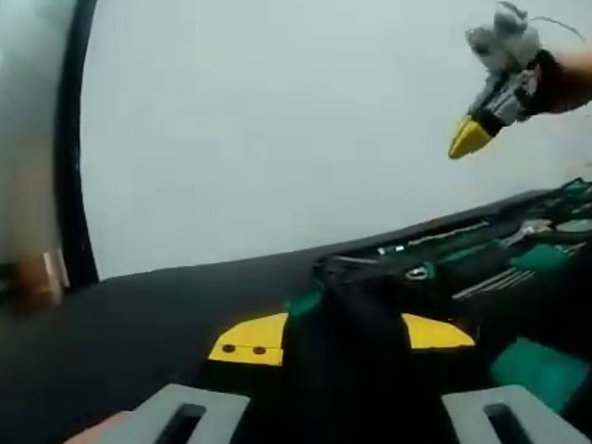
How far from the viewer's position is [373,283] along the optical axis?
0.23 m

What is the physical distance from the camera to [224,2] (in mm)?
569

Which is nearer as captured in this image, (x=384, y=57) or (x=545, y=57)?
(x=545, y=57)

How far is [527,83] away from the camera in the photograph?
0.712ft

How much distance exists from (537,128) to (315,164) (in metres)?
0.72

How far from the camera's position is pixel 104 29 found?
0.54 meters

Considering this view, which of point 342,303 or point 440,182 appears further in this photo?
point 440,182

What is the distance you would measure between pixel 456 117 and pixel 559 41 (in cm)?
71.9

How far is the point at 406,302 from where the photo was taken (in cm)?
16.4

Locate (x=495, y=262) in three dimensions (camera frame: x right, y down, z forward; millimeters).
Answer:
(157, 38, 202)

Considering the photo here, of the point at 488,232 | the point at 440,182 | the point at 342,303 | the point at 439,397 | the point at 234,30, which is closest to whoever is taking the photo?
the point at 439,397

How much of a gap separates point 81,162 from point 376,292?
696 mm

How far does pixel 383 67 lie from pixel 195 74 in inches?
17.19

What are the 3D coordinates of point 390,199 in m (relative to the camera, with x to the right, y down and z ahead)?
(0.212, -0.048, 0.654)

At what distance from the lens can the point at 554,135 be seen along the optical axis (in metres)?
0.69

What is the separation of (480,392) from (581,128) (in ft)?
4.13

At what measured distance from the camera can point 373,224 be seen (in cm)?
65.4

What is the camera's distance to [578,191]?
1.136 feet

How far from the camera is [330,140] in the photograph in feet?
2.06

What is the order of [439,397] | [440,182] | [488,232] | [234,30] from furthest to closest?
[440,182], [234,30], [488,232], [439,397]

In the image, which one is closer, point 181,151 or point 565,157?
point 181,151

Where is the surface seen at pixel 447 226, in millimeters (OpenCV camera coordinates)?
(209, 11, 383)

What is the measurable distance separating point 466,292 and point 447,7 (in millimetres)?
855
